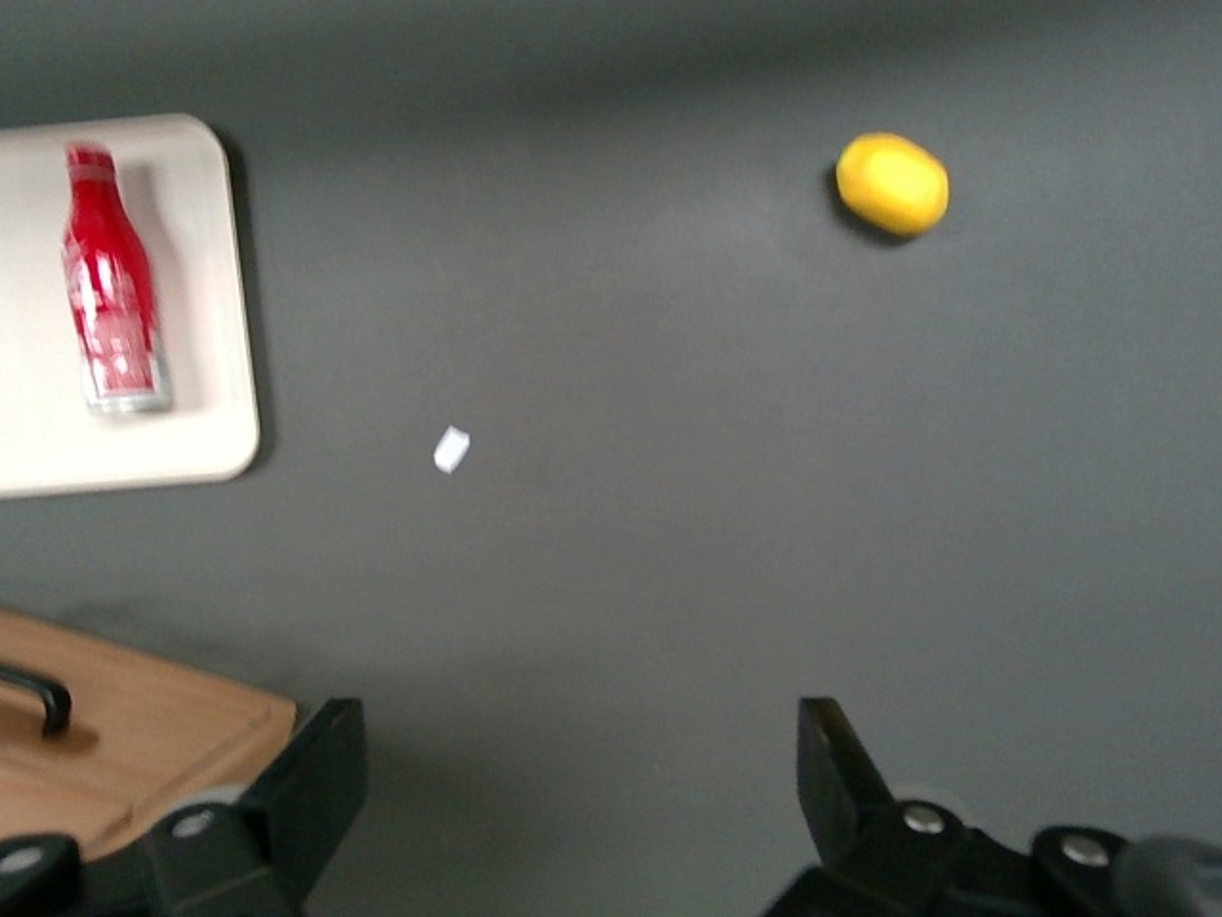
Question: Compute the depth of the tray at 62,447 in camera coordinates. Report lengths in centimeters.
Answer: 57.1 centimeters

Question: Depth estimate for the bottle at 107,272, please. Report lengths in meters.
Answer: 0.525 meters

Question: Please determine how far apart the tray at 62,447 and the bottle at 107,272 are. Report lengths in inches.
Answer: 5.9 inches

